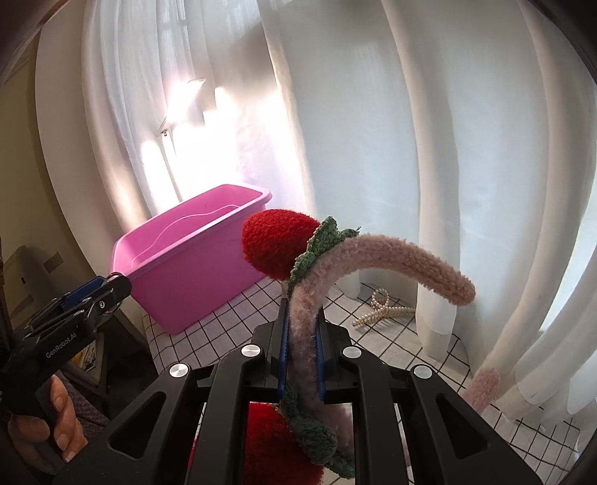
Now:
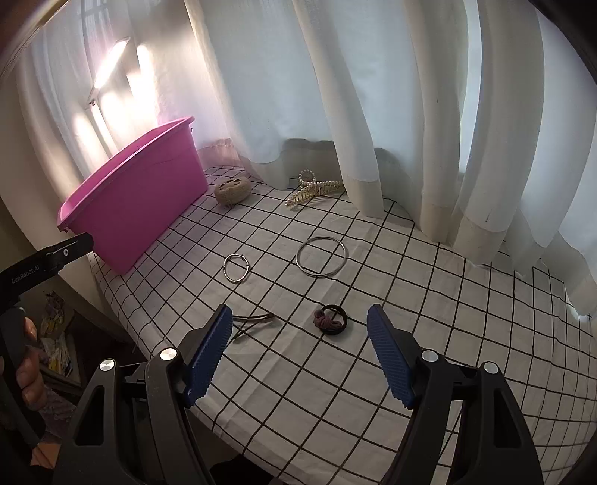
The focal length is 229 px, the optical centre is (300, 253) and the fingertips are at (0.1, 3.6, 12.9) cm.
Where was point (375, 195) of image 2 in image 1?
[443, 344]
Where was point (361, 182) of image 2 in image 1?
[433, 332]
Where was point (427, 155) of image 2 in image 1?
[506, 335]
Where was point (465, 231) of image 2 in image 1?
[511, 396]
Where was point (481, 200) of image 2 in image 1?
[534, 381]
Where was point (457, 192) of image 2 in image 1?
[517, 363]
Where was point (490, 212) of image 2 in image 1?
[538, 392]
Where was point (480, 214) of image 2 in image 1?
[528, 390]
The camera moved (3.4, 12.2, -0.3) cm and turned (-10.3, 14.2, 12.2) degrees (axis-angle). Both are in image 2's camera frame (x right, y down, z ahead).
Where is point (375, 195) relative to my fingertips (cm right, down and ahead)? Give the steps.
Match in image 1: (443, 344)
Lens distortion: too large to triangulate
Estimated depth ≈ 31.2 cm
Right of the camera ≈ 11.0 cm
Down from the camera ≈ -8.4 cm
Offset = (right, down, depth) − fingertips = (11.0, -8.4, 31.2) − (0.1, 3.6, 12.9) = (10.9, -12.0, 18.3) cm
Is that point where the fingertips would close? no
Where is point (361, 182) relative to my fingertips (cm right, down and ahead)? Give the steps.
Match in image 1: (433, 332)
Lens distortion: too large to triangulate
Estimated depth ≈ 30.4 cm
Right of the camera ≈ 8.7 cm
Down from the camera ≈ -10.0 cm
Offset = (right, down, depth) − fingertips = (8.7, -10.0, 30.4) − (0.1, 3.6, 12.9) = (8.6, -13.6, 17.5) cm
Is that point where the fingertips would close? no
